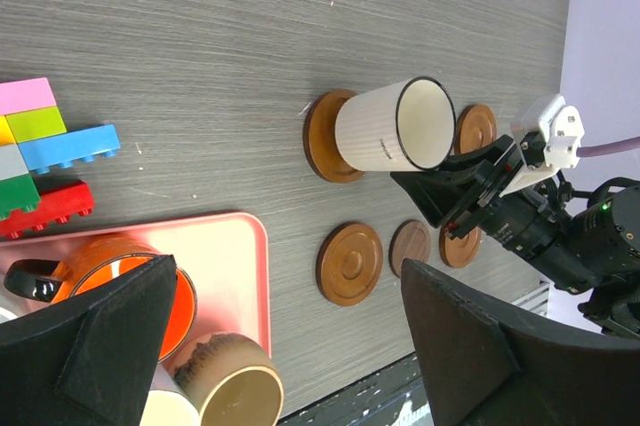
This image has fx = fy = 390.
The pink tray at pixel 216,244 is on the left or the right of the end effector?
Left.
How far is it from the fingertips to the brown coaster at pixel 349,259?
35.7 centimeters.
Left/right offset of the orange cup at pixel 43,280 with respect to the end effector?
Left 15.4 centimeters.
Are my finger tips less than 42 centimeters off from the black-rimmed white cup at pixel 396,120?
Yes.
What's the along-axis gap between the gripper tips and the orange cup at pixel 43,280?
4.0 centimeters.
